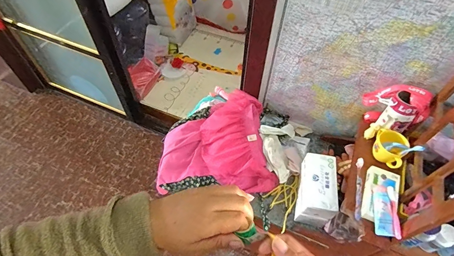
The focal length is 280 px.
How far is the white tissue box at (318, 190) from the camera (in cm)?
88.2
